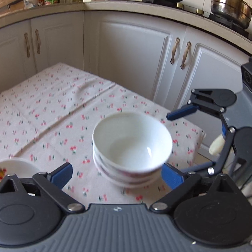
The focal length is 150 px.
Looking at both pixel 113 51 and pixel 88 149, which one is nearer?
pixel 88 149

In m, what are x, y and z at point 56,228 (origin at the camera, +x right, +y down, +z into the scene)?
(-0.025, 0.038, 0.039)

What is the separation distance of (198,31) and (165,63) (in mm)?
248

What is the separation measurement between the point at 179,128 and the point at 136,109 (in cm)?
11.8

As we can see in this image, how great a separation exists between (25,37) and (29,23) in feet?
0.26

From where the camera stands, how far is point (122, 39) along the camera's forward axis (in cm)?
69.8

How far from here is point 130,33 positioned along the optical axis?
2.139 ft

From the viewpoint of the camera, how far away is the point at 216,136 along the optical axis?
69.7 cm

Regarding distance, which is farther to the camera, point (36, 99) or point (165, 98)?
point (165, 98)

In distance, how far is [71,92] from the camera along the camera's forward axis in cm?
38.2

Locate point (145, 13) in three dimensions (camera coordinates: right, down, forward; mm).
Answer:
(102, -536, 530)

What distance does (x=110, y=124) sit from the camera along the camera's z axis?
8.61 inches

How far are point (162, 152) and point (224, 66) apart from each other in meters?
0.56

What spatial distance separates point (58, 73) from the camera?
462 millimetres

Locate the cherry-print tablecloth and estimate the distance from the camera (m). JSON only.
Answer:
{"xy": [41, 116], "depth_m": 0.310}

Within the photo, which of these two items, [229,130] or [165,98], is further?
[165,98]

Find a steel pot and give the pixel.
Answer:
(231, 11)

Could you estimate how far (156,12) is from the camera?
472 millimetres

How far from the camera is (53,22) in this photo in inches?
21.92
